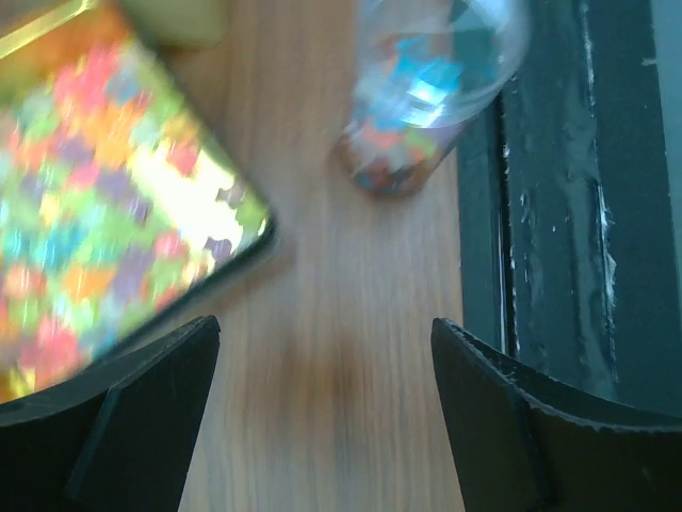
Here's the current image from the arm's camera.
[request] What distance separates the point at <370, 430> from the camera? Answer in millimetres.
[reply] about 244 millimetres
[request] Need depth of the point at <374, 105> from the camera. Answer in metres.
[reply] about 0.176 metres
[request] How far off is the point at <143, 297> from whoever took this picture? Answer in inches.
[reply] about 9.1 inches
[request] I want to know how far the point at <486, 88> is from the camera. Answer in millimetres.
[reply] about 152 millimetres
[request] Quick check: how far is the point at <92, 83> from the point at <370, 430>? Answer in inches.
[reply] about 10.6 inches
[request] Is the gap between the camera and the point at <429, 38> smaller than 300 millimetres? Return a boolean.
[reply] true
